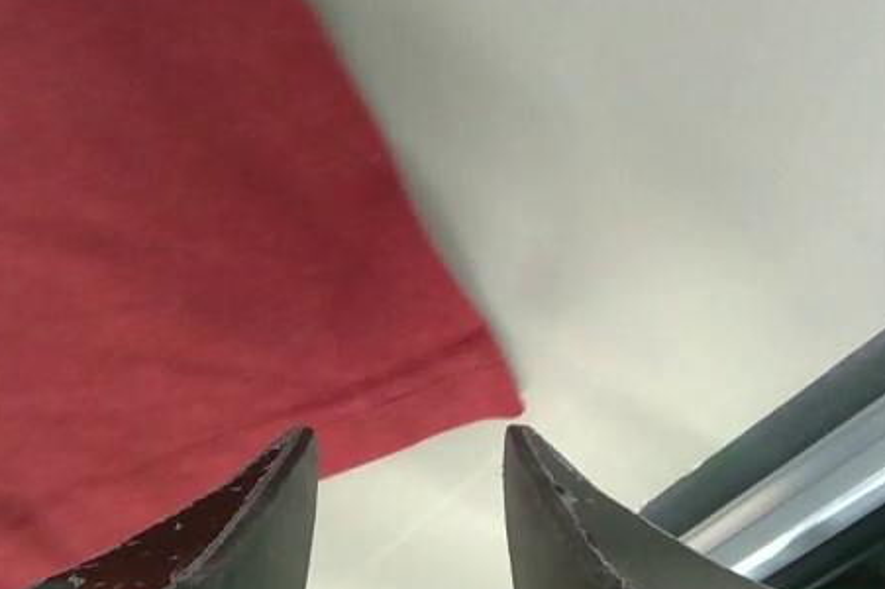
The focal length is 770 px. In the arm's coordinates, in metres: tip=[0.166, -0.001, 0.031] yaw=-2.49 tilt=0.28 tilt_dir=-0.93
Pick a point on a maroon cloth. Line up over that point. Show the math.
Maroon cloth: pixel (110, 238)
Spot straight below the gripper: (409, 374)
Gap right in the picture: about -0.057 m
Gap up in the picture: about 0.033 m
Picture right, in the arm's axes = (cos(yaw), sin(yaw)) = (cos(-2.49), sin(-2.49)) = (-0.795, -0.606)
Picture up, in the arm's axes = (-sin(yaw), cos(yaw)) = (0.606, -0.795)
Move = gap right * picture right + gap up * picture up = -0.057 * (-0.795, -0.606) + 0.033 * (0.606, -0.795) = (0.065, 0.008) m
Target = tip + move = (0.166, -0.001) + (0.065, 0.008) = (0.231, 0.007) m
Length of the move = sqrt(0.065^2 + 0.008^2) = 0.065 m
Already lined up (within 0.02 m)? 0.065 >= 0.02, so no
